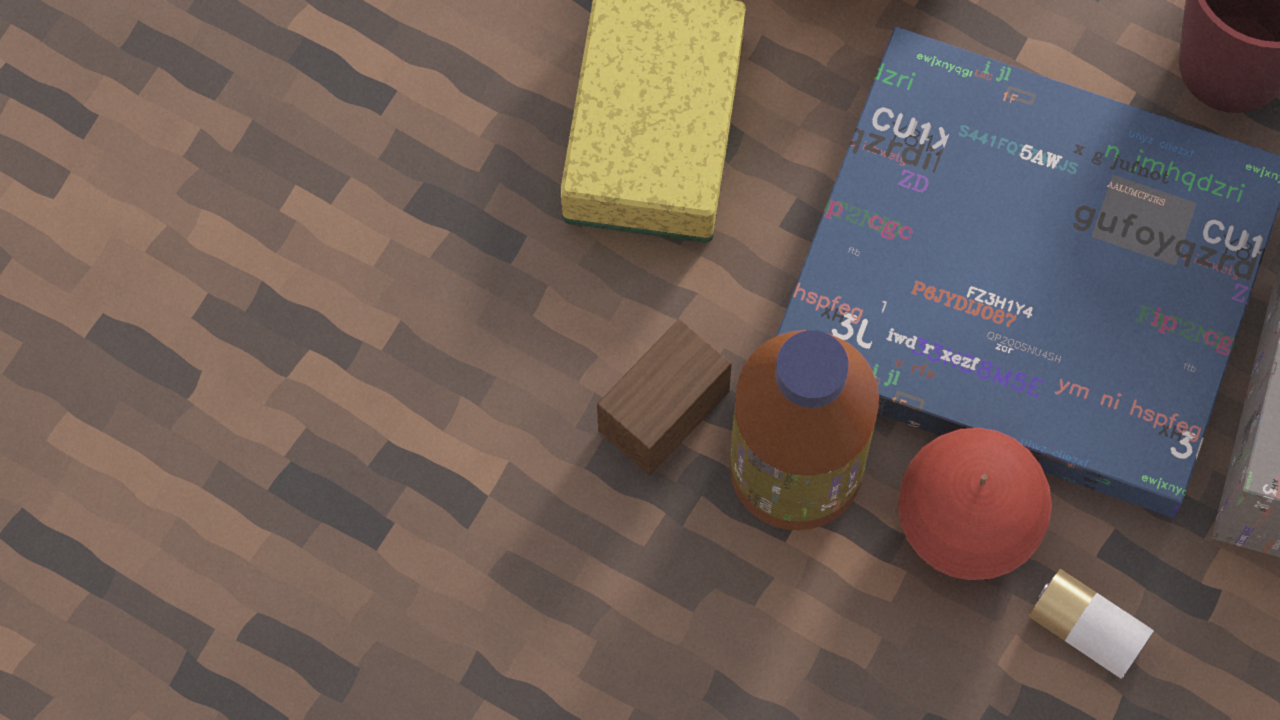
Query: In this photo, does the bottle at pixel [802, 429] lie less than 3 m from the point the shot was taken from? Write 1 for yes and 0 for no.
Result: 1
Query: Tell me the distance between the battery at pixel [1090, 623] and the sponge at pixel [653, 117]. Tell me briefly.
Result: Around 0.3 m, point to point.
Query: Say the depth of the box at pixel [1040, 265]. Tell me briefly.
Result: 1.4 m.
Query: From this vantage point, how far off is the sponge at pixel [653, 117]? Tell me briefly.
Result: I'd estimate 1.4 m.
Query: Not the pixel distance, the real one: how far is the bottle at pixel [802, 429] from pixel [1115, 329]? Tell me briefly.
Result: Close to 0.2 m.
